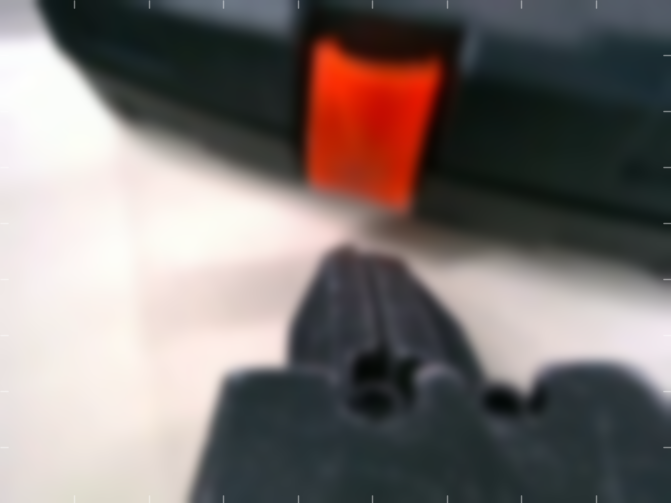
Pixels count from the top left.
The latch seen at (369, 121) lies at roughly 9.4 centimetres from the camera.
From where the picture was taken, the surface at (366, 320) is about 6.7 centimetres away.
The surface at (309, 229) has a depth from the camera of 13.1 centimetres.
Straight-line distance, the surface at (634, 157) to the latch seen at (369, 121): 5.6 centimetres.
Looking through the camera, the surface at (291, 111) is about 10.4 centimetres away.
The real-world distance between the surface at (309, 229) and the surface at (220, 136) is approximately 4.0 centimetres.
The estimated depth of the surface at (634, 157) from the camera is 8.5 centimetres.
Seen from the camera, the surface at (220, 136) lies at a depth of 12.7 centimetres.
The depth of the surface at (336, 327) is 6.6 centimetres.
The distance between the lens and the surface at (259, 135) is 11.5 centimetres.
